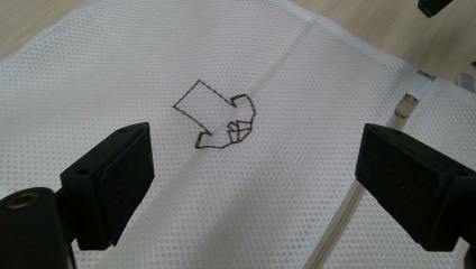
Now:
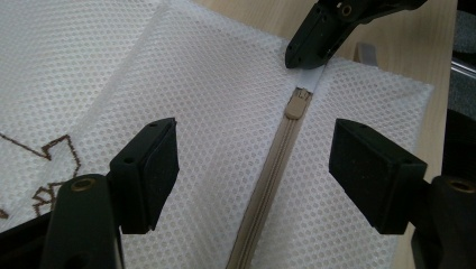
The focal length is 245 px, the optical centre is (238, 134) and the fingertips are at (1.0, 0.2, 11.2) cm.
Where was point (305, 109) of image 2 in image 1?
[411, 111]
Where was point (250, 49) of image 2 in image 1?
[370, 62]
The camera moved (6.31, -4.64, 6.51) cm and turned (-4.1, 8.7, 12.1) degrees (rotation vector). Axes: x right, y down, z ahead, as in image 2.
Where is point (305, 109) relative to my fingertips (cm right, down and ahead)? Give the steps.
Same point in image 1: (411, 111)
Lens distortion: small
Corrected for the turn = (411, 111) rotated by (4.1, -8.7, -12.1) degrees = (353, 66)
Parallax in x = 353 - 305 = 48 px
Pixels from centre = 353 - 238 = 115 px
Depth = (focal length * move right - pixels from centre * move ahead) / parallax = (245 * 6.31 - 115 * 6.51) / 48 = (1545.95 - 748.65) / 48 = 797.3 / 48 = 16.6 cm
Right of the camera = (x - centre x) * depth / focal length = (305 - 238) * 16.6 / 245 = 4.5 cm
Down from the camera = (y - centre y) * depth / focal length = (109 - 134) * 16.6 / 245 = -1.7 cm
Offset = (right, down, depth) - fingertips = (4.5, -1.7, 16.6) - (1.0, 0.2, 11.2) = (3.5, -1.9, 5.4) cm
If I closed now, would that point be between the fingertips? no
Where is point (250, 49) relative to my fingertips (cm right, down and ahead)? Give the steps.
Same point in image 1: (370, 62)
Lens distortion: small
Corrected for the turn = (370, 62) rotated by (4.1, -8.7, -12.1) degrees = (310, 26)
Parallax in x = 310 - 250 = 60 px
Pixels from centre = 310 - 238 = 72 px
Depth = (focal length * move right - pixels from centre * move ahead) / parallax = (245 * 6.31 - 72 * 6.51) / 60 = (1545.95 - 468.72) / 60 = 1077.23 / 60 = 18.0 cm
Right of the camera = (x - centre x) * depth / focal length = (250 - 238) * 18.0 / 245 = 0.9 cm
Down from the camera = (y - centre y) * depth / focal length = (49 - 134) * 18.0 / 245 = -6.2 cm
Offset = (right, down, depth) - fingertips = (0.9, -6.2, 18.0) - (1.0, 0.2, 11.2) = (-0.1, -6.4, 6.8) cm
If I closed now, would that point be between the fingertips? no
